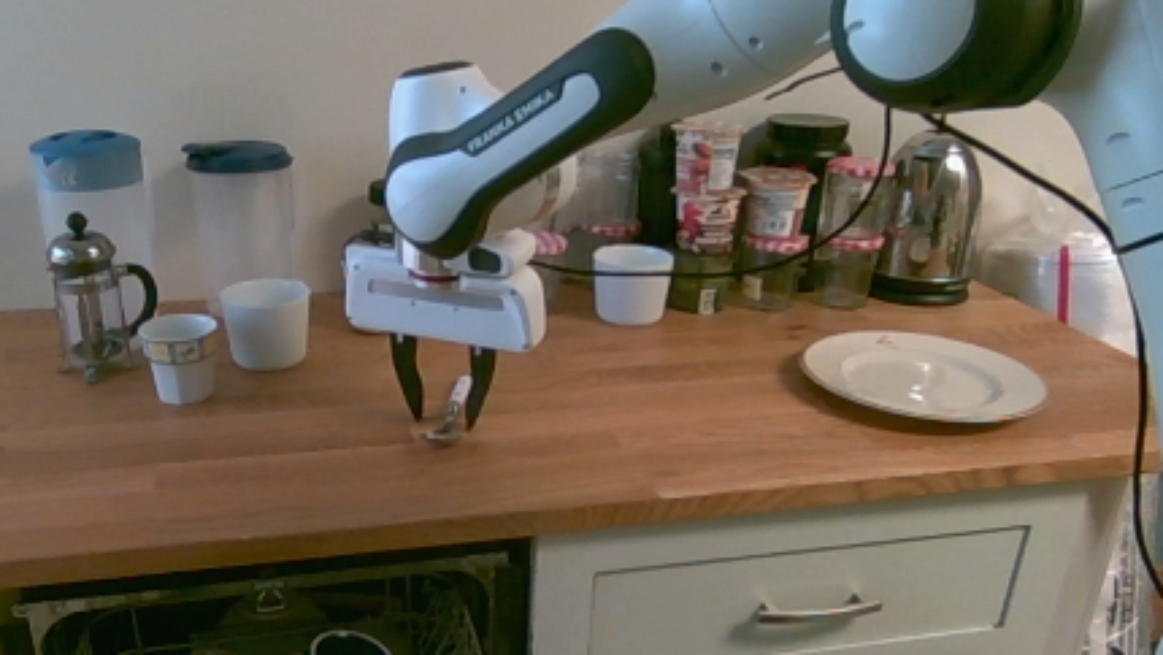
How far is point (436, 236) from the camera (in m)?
0.844
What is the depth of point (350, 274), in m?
1.059
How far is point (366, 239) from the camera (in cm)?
104.8
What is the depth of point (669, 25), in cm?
71.2
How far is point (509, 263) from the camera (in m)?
0.963
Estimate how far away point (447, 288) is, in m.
1.019
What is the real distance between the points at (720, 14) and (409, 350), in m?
0.480
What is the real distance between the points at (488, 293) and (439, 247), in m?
0.158
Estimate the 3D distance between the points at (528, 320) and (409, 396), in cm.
17.0
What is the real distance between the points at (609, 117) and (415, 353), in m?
0.406
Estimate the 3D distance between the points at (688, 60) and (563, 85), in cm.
8.4
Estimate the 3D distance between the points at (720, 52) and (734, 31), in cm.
1.8
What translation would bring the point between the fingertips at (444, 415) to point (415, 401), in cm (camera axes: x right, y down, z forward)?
-3.0, -1.4, 0.7
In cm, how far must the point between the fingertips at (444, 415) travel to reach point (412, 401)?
3.6
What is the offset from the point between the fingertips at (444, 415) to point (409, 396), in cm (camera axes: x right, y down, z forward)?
-3.6, -1.9, -0.5
